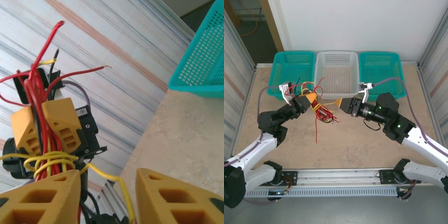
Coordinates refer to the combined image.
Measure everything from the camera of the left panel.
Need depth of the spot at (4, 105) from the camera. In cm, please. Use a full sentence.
The camera is separated from the spot at (4, 105) by 62.6 centimeters.
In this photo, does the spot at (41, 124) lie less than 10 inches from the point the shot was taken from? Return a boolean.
True
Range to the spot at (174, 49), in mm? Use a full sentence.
The spot at (174, 49) appears at a camera distance of 822 millimeters.
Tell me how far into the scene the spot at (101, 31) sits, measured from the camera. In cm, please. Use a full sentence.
Measured from the camera, the spot at (101, 31) is 70.7 centimeters away.
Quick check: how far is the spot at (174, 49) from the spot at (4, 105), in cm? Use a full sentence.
The spot at (174, 49) and the spot at (4, 105) are 72.7 centimeters apart.
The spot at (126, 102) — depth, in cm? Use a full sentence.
The distance from the camera to the spot at (126, 102) is 77.7 centimeters.
